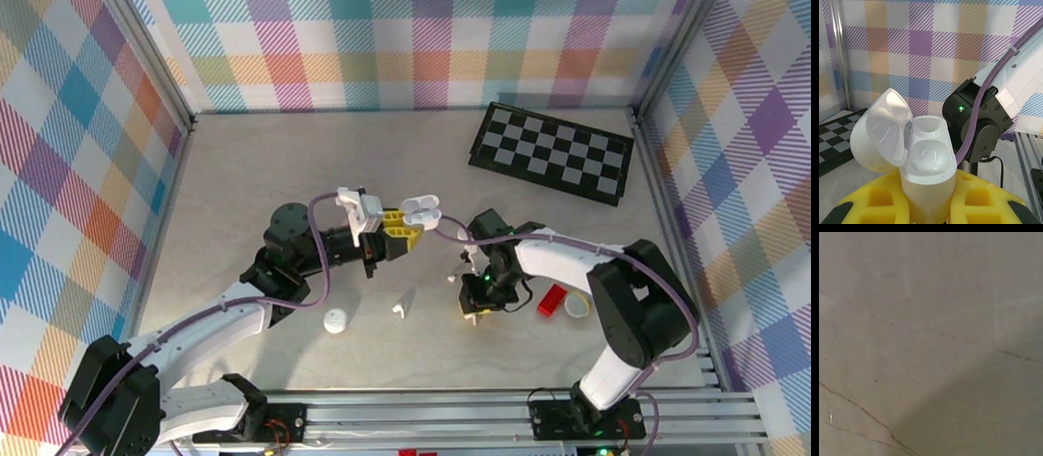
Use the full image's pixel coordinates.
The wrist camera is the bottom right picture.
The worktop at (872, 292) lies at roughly 7 cm from the camera.
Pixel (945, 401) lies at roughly 8 cm from the camera.
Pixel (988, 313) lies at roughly 7 cm from the camera.
